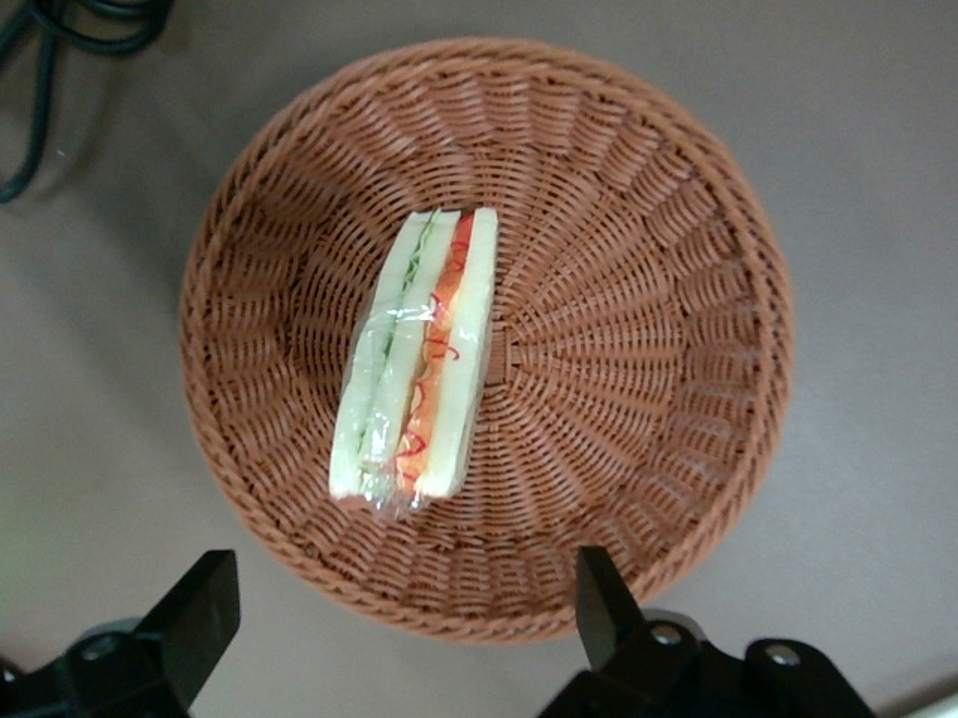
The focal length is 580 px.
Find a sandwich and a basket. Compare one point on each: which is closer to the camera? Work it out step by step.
Sandwich: pixel (421, 359), depth ≈ 23.7 cm
Basket: pixel (644, 299), depth ≈ 30.4 cm
Depths: 23.7 < 30.4
Closer: sandwich
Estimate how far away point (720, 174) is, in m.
0.252
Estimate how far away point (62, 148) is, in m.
0.326
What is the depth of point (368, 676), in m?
0.378
